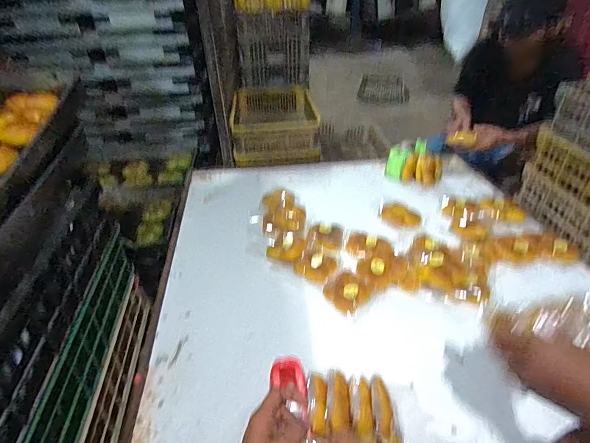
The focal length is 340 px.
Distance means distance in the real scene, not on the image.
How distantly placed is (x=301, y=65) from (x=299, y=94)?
0.160m

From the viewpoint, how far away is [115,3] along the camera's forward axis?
1.440m

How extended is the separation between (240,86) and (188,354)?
1.751 metres

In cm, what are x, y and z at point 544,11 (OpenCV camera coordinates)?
(91.9, -77.5, 129.1)

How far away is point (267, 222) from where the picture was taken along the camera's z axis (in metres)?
1.200

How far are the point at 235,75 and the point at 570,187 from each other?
1.754 metres

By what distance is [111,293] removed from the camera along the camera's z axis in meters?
0.700

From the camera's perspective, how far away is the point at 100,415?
61.4 cm

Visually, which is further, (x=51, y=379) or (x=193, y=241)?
(x=193, y=241)

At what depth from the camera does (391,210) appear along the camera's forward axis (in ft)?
3.906

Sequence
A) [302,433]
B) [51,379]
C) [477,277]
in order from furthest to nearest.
[477,277] → [51,379] → [302,433]

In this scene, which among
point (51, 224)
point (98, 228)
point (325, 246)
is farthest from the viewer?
point (325, 246)

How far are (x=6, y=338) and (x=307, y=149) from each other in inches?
53.40

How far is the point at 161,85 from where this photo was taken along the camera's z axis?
5.436ft

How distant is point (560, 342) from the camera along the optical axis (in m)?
0.525

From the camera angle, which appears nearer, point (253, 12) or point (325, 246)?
point (325, 246)

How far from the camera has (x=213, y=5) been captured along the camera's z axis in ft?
4.892

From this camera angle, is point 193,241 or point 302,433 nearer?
point 302,433

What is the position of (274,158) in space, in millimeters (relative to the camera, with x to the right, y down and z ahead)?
(-99, -296, 1615)

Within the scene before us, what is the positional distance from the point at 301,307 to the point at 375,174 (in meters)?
0.785

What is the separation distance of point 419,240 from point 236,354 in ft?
2.007

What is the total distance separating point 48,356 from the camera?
485mm

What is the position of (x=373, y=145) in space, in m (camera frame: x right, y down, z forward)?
(0.519, -0.503, 2.296)
